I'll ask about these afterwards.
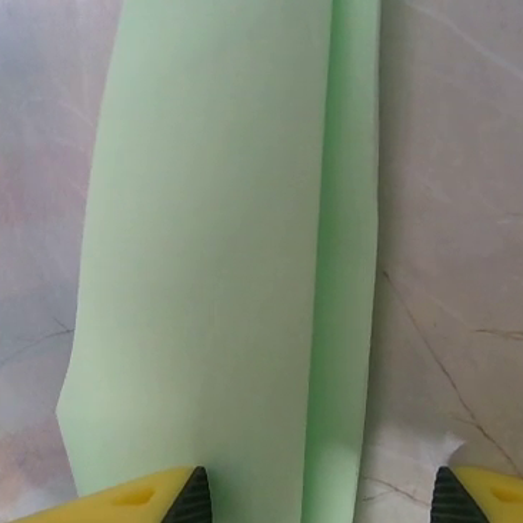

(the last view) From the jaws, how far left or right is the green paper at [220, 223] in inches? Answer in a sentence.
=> The arm's lateral step to align the jaws with the green paper at [220, 223] is 0.7 inches left.
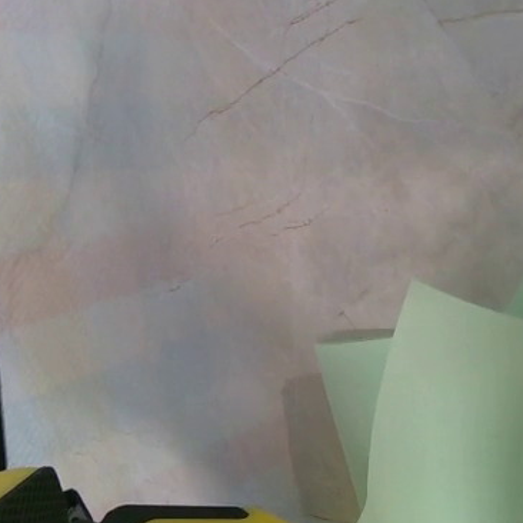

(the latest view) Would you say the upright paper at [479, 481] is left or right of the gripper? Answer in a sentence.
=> The lateral correction needed for the upright paper at [479, 481] is to the right.
